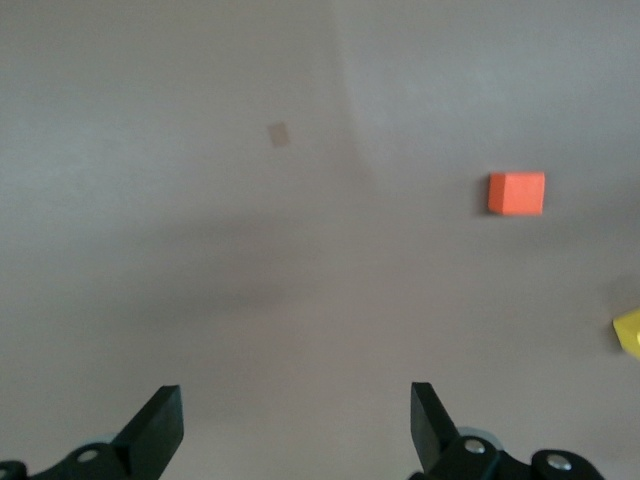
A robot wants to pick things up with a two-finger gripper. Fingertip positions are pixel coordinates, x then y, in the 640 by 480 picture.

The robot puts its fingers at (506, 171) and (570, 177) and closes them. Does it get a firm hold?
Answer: No

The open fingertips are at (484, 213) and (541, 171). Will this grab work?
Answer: Yes

